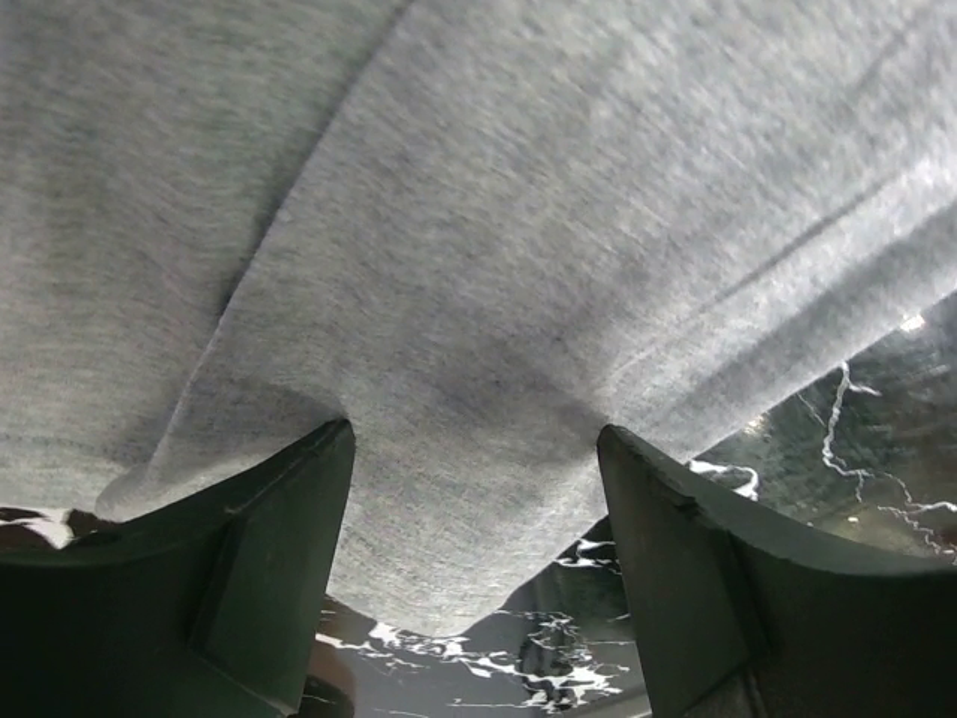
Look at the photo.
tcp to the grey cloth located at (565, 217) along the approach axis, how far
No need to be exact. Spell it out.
thirteen millimetres
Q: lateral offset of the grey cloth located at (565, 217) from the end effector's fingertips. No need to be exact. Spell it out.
eighteen millimetres to the right
